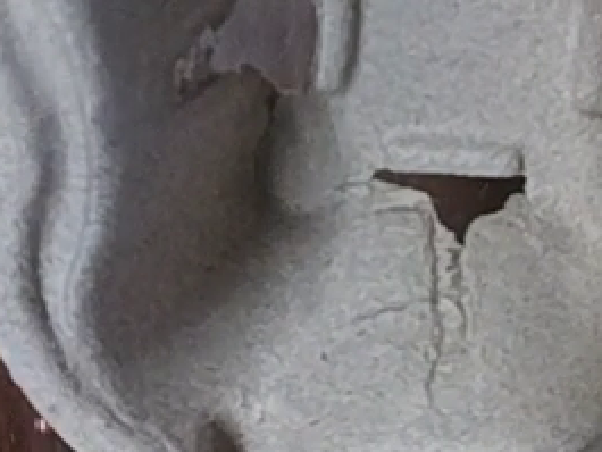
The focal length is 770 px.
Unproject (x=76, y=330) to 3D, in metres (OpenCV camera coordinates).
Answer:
(-0.022, 0.010, 0.073)

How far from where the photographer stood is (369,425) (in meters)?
0.087

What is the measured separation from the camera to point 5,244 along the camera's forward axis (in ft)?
0.221

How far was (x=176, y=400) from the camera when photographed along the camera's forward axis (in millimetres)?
85

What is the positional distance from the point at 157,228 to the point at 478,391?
4.1 centimetres

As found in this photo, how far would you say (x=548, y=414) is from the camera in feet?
0.279

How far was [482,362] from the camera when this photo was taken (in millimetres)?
88

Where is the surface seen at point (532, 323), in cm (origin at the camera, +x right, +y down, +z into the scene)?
(2.7, 1.2, 8.9)

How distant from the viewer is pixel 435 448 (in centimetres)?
8.5

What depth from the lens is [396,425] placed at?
0.285ft

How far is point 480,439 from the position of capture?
85mm

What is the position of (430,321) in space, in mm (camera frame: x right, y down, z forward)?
(15, 11, 91)

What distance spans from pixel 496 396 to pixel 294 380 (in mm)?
24

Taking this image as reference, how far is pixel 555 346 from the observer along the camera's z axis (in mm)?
88

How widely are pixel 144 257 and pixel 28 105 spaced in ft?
0.073
